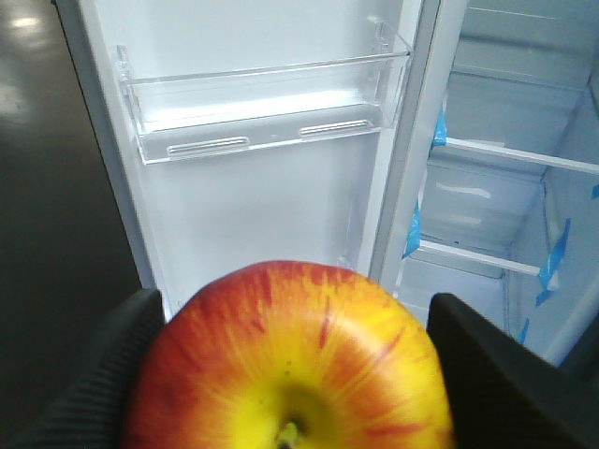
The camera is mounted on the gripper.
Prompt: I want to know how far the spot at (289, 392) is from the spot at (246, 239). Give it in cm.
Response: 57.1

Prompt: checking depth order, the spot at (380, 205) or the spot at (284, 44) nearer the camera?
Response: spot at (284, 44)

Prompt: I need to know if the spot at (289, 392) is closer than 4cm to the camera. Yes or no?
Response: no

